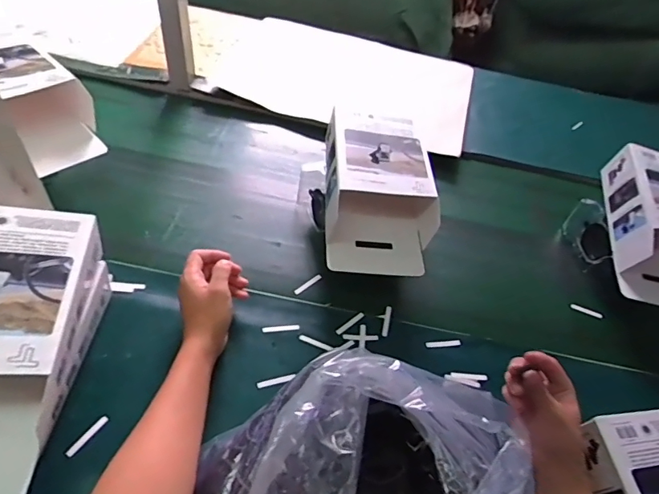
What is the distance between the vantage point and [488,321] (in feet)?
2.23

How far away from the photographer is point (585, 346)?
66.2cm

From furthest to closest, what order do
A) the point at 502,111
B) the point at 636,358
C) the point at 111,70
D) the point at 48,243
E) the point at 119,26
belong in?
the point at 502,111 → the point at 119,26 → the point at 111,70 → the point at 636,358 → the point at 48,243

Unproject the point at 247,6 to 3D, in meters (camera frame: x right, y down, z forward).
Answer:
(-0.330, -0.975, 1.950)

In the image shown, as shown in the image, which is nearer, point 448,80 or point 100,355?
point 100,355

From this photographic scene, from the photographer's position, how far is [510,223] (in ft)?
2.63

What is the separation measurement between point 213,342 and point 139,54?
70.7cm

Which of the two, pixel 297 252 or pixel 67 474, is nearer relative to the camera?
pixel 67 474

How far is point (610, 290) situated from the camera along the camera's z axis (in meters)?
0.66

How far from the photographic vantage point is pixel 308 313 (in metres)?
0.63

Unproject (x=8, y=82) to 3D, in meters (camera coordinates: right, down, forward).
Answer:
(-0.436, -0.225, 0.671)

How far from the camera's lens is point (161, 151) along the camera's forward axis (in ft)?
2.65

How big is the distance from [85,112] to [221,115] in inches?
9.47

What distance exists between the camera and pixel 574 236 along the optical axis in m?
0.76

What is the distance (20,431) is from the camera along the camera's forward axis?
431mm

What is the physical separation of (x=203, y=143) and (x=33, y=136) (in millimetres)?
248

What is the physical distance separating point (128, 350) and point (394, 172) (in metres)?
0.40

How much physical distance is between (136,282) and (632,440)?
60.9 cm

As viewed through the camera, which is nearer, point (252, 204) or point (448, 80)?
point (252, 204)

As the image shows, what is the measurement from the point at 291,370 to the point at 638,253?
492mm

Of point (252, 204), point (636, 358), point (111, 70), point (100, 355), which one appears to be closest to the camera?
point (100, 355)

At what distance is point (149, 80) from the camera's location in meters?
0.92

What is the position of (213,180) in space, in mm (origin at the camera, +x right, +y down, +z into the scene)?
(-190, -111, 796)
